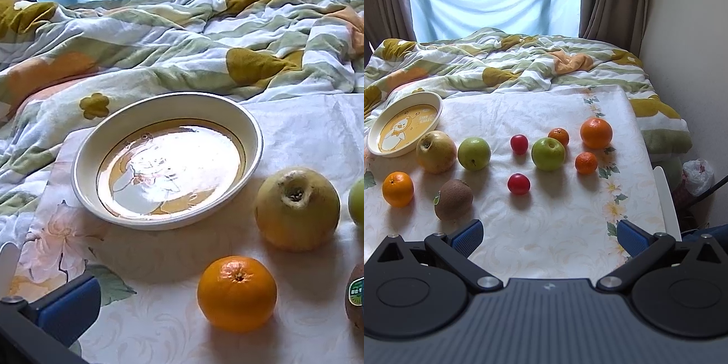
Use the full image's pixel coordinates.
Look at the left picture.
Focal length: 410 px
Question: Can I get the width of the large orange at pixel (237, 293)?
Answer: about 57 mm

